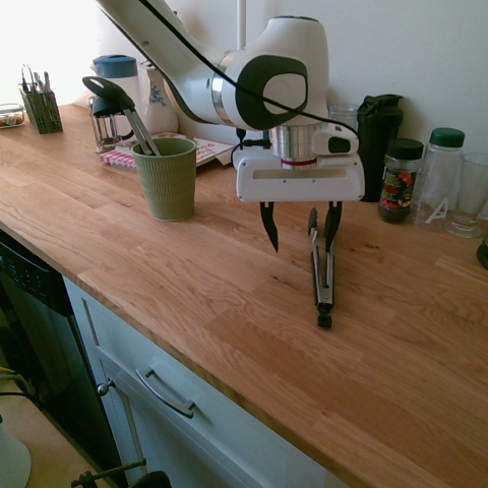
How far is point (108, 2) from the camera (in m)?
0.392
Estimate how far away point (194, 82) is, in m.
0.513
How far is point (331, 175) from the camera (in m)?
0.601
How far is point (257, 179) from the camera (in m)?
0.618
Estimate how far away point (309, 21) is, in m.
0.495
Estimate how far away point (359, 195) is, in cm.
60.7
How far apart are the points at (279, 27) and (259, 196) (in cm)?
23.8
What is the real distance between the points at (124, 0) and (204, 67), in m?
0.125
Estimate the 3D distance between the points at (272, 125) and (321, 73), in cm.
10.4
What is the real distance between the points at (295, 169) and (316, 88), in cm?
12.2
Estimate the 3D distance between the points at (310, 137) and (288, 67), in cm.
11.0
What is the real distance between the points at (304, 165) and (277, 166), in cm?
4.4
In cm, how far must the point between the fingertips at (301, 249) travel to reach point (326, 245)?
4.7
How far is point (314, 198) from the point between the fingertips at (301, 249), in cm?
10.5
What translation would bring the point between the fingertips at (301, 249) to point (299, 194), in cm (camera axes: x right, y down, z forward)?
-1.0, -8.6, -6.8
